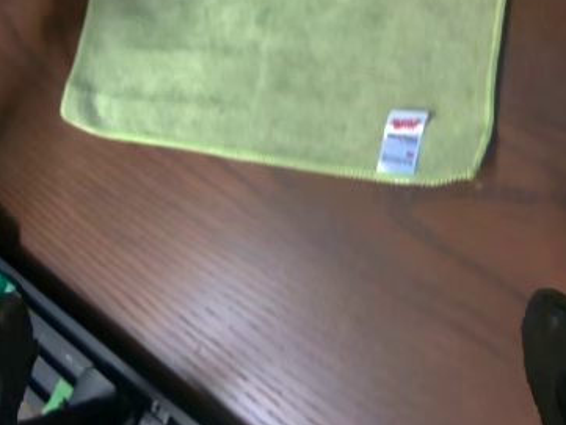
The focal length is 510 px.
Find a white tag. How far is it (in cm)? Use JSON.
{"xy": [408, 121], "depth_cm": 29.7}
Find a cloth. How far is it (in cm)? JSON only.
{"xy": [297, 8], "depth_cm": 34.2}
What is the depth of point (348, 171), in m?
0.304
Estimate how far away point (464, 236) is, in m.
0.272
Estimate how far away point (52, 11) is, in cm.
42.8
